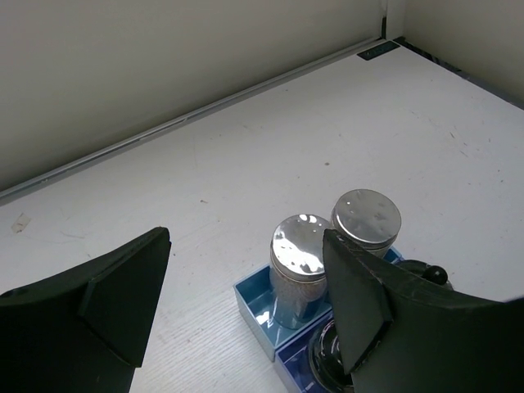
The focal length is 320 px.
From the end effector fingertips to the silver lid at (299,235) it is 5 inches.
